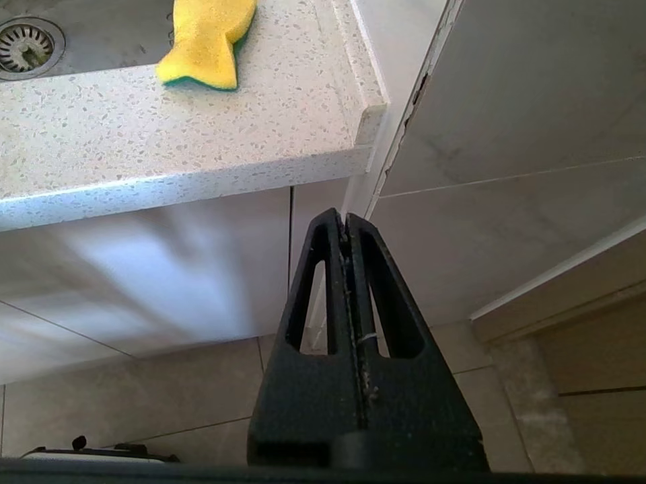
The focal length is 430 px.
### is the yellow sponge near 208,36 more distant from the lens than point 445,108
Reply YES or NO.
YES

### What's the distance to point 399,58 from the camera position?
251 mm

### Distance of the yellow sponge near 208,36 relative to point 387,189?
177 mm

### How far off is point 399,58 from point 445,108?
39 mm

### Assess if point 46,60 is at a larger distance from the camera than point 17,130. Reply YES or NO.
YES

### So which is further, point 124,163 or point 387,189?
point 387,189

